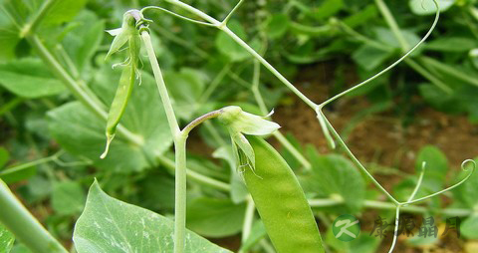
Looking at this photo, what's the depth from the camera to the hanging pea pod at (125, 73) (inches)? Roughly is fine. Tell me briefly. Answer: 10 inches or so.
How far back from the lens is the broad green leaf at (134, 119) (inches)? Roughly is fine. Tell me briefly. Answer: 17 inches, roughly.
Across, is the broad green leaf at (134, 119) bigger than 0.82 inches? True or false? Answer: true
